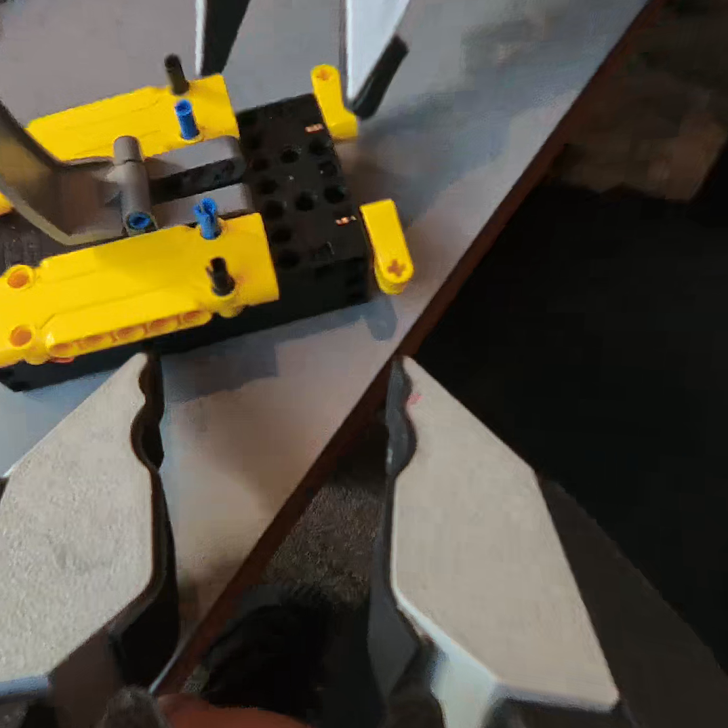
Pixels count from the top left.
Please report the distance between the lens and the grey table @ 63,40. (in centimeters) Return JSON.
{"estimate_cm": 20.4}
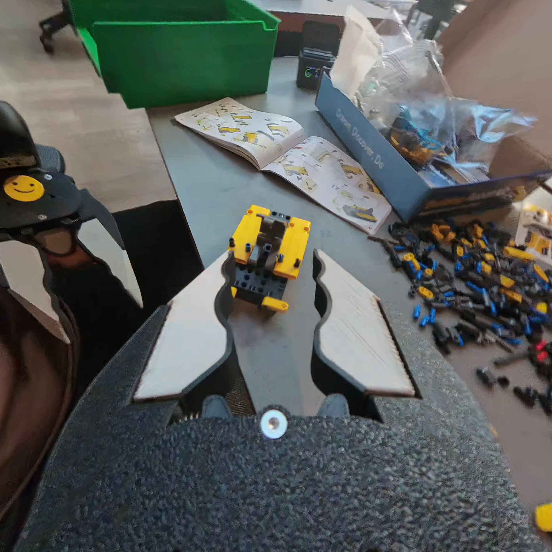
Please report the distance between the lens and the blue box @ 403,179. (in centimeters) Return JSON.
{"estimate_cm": 29.9}
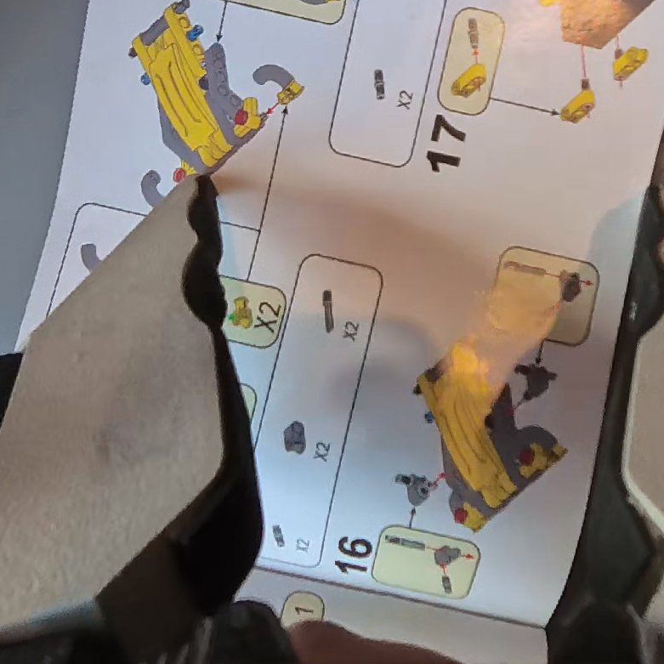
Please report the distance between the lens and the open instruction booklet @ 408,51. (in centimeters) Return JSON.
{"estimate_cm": 13.9}
